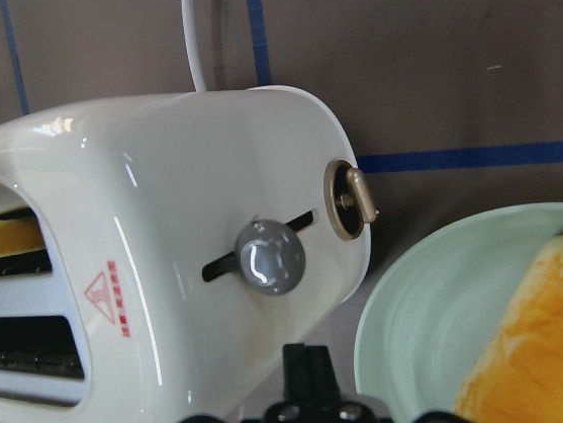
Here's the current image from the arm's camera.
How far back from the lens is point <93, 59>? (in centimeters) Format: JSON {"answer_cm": 34.8}
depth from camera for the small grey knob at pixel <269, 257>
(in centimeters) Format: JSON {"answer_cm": 14.3}
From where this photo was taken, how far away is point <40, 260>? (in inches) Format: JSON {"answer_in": 7.6}
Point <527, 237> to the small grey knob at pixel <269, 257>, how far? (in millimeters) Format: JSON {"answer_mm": 142}
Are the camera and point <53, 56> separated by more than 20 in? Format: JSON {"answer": false}
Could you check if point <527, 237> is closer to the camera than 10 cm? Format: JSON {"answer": false}
